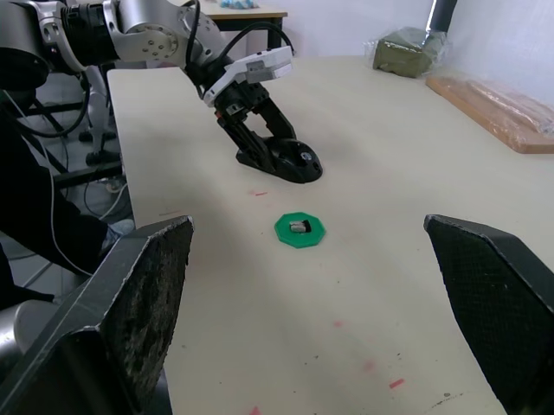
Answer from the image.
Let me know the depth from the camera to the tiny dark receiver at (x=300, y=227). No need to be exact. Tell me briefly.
About 32 cm from the camera.
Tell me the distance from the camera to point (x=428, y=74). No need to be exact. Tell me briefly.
Its depth is about 73 cm.
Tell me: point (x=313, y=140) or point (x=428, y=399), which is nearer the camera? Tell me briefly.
Point (x=428, y=399) is the nearer one.
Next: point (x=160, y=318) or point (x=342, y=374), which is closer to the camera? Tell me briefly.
Point (x=160, y=318) is closest.
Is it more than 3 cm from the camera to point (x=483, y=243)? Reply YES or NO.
YES.
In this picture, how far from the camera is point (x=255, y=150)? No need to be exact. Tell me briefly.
39 cm.
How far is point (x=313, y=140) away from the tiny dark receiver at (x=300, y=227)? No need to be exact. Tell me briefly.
It comes to 19 cm.
